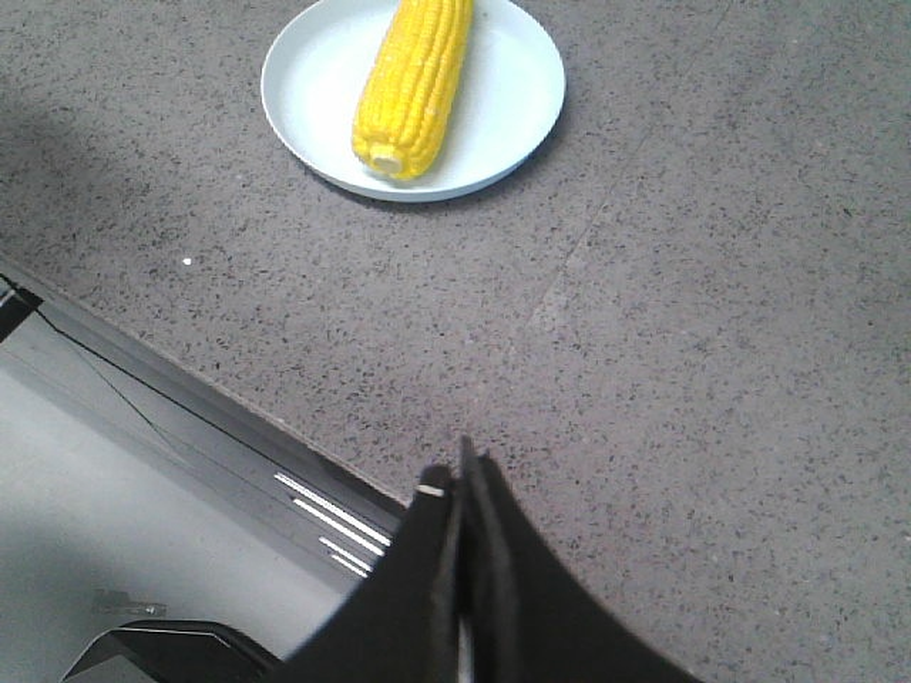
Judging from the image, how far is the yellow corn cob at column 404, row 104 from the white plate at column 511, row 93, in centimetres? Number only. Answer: 9.8
